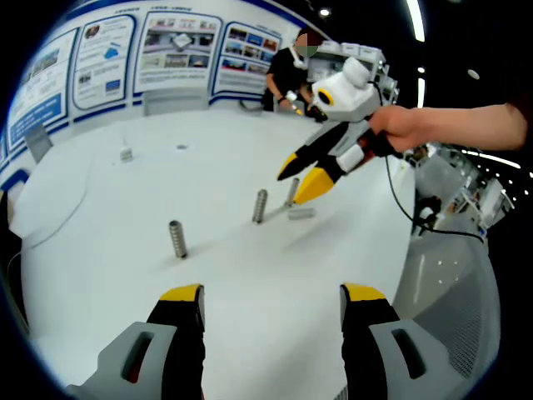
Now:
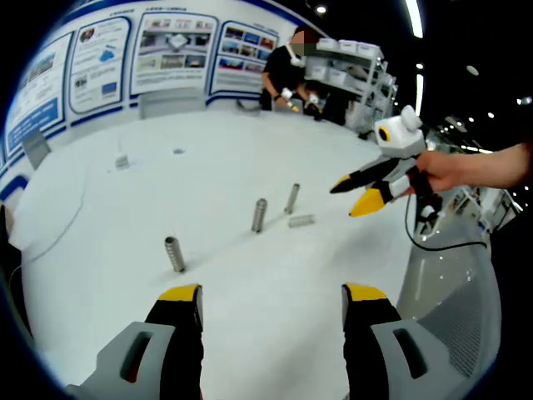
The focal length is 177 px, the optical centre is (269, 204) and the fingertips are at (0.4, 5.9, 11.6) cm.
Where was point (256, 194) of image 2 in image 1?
[257, 187]
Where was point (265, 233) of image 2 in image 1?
[265, 224]
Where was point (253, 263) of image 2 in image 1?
[254, 252]
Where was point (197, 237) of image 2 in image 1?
[199, 226]
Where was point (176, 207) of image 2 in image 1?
[178, 197]
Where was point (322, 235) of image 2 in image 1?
[322, 228]
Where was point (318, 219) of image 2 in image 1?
[318, 213]
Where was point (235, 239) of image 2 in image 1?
[236, 229]
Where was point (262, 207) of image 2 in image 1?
[263, 197]
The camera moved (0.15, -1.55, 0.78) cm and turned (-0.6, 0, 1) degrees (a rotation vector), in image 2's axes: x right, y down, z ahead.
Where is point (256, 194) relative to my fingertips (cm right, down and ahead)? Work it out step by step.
In image 1: (257, 187)
Lens distortion: small
With the camera's turn undone = (257, 187) rotated by (0.6, 0, -1) degrees = (257, 185)
Disparity in y = 185 − 194 = -9 px, too small to triangulate
Depth ≈ 34.5 cm
Right of the camera = (x − centre x) × depth / focal length = (256 − 269) × 34.5 / 177 = -2.5 cm
Down from the camera = (y − centre y) × depth / focal length = (194 − 204) × 34.5 / 177 = -1.9 cm
From the fingertips = (right, down, depth) − fingertips = (-2.5, -1.9, 34.5) − (0.4, 5.9, 11.6) = (-2.9, -7.8, 22.9) cm
Between the fingers? no
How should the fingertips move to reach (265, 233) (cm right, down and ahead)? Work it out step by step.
In image 1: (265, 224)
Lens distortion: small
With the camera's turn undone = (265, 224) rotated by (0.6, 0, -1) degrees = (265, 222)
Disparity in y = 222 − 233 = -11 px
Pixels from centre = 222 − 204 = 18 px
Depth = (focal length × move down − pixels from centre × move ahead) / disparity = (177 × (-1.55) − 18 × 0.78) / (-11) = (-274.35 − 14.04) / (-11) = -288.39 / (-11) = 26.2 cm
Right of the camera = (x − centre x) × depth / focal length = (265 − 269) × 26.2 / 177 = -0.6 cm
Down from the camera = (y − centre y) × depth / focal length = (233 − 204) × 26.2 / 177 = 4.3 cm
From the fingertips = (right, down, depth) − fingertips = (-0.6, 4.3, 26.2) − (0.4, 5.9, 11.6) = (-1.0, -1.6, 14.6) cm
Between the fingers? no
